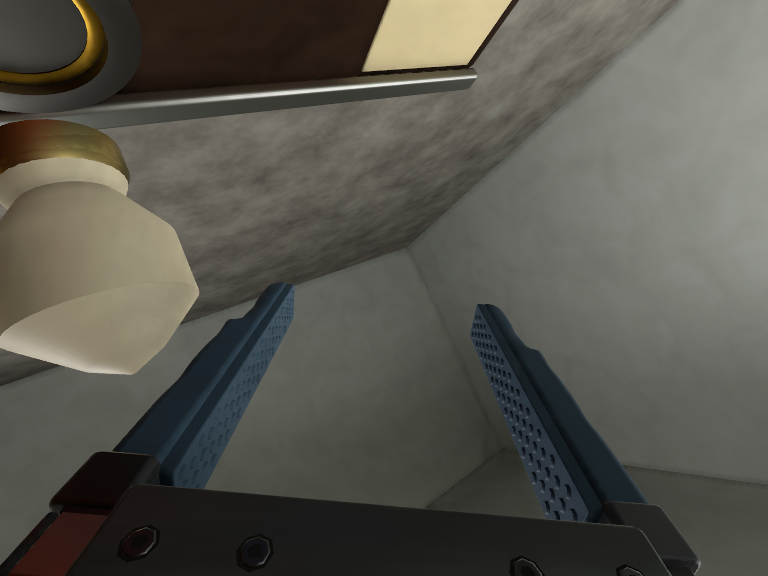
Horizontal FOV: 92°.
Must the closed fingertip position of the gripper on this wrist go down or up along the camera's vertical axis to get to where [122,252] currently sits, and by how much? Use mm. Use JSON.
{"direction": "up", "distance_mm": 23}

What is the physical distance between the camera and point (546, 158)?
325.1 cm

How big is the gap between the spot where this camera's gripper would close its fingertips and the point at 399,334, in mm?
4998

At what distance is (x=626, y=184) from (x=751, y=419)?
1.87 meters

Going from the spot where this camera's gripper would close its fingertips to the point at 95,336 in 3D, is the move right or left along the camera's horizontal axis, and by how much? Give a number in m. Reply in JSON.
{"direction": "left", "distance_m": 0.103}

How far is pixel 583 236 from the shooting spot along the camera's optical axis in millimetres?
3201

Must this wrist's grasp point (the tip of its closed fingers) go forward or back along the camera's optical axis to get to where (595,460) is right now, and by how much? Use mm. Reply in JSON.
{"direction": "back", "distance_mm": 83}

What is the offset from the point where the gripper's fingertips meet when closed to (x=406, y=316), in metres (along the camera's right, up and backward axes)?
(0.318, -0.393, -5.076)

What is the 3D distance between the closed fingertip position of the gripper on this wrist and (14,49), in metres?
0.23

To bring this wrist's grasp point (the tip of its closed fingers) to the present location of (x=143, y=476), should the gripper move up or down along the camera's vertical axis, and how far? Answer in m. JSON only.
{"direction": "down", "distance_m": 0.024}

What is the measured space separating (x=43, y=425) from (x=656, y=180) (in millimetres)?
5573

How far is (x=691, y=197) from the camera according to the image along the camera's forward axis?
2480 mm

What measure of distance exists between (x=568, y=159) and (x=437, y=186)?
1.12 m

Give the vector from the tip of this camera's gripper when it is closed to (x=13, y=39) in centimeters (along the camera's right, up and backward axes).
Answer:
(-18.1, 13.2, -1.3)

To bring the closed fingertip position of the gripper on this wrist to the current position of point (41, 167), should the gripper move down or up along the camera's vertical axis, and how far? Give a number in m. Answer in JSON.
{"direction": "up", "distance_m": 0.056}

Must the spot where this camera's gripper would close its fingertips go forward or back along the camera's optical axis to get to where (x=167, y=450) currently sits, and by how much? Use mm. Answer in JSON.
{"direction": "back", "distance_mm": 93}

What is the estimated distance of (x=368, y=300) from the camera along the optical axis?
5.10m

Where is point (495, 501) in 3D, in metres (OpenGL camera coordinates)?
(1.204, -2.306, -4.004)

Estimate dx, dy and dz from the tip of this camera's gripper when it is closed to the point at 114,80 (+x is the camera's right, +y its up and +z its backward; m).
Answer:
(-0.156, 0.131, -0.047)

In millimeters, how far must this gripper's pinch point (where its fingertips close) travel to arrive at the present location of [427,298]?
5335
